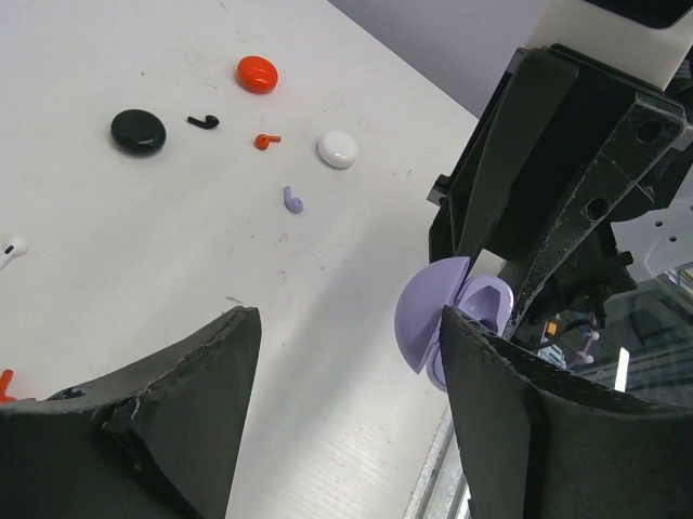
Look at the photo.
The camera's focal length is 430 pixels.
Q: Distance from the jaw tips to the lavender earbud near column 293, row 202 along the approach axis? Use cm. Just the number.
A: 25.8
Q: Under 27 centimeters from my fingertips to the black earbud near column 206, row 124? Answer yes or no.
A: No.
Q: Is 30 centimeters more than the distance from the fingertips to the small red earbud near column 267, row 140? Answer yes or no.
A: No.
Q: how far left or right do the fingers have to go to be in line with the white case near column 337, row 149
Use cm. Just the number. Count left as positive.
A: +1.6
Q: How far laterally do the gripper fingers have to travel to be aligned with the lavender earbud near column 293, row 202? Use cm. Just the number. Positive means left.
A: +6.0
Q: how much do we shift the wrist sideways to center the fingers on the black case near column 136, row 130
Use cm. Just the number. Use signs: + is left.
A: +20.6
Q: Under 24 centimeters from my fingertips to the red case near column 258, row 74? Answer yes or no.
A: No.
